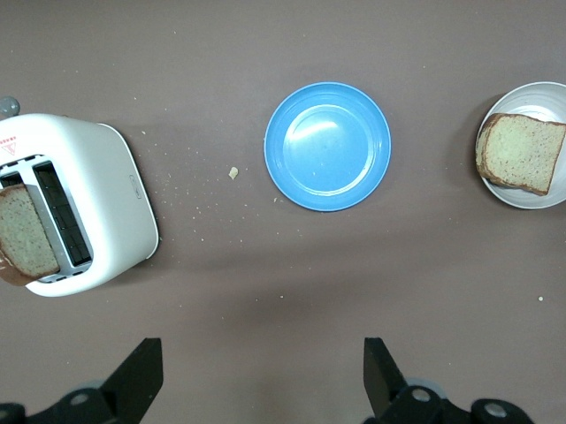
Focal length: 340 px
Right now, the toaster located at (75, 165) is 35.8 centimetres from the gripper tips.
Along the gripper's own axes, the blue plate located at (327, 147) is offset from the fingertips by 7.6 centimetres right, 13.7 centimetres up and 39.6 centimetres forward.
